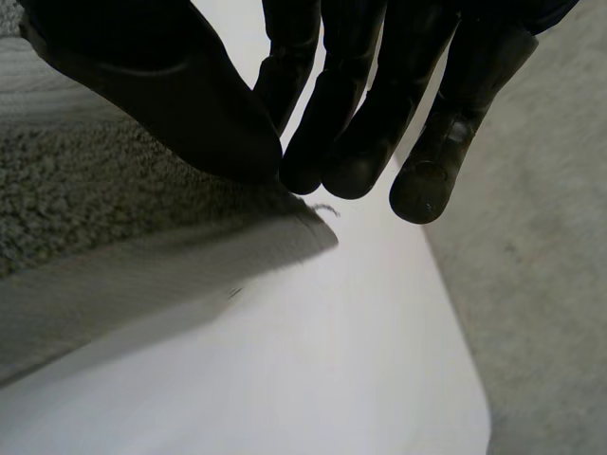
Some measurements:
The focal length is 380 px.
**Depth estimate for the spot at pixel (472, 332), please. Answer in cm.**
approx. 56.8 centimeters

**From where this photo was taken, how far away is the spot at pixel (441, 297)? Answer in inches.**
approx. 22.2 inches

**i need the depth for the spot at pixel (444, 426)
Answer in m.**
approx. 0.454 meters

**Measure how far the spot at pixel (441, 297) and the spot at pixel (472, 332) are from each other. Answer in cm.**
approx. 7.5 centimeters

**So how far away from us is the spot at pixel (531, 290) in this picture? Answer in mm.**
approx. 515 millimeters

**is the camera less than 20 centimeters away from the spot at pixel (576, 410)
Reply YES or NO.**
NO

